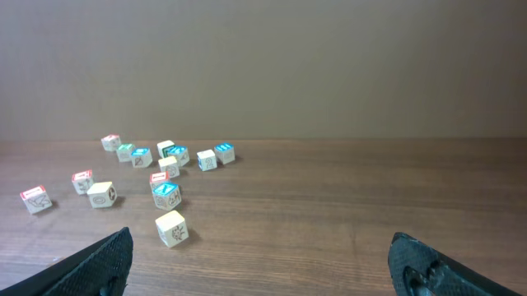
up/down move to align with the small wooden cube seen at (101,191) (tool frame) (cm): 17.1 down
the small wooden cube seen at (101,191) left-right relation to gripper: left
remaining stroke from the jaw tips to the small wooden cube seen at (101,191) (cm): 28.4
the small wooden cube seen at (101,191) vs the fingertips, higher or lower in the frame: higher
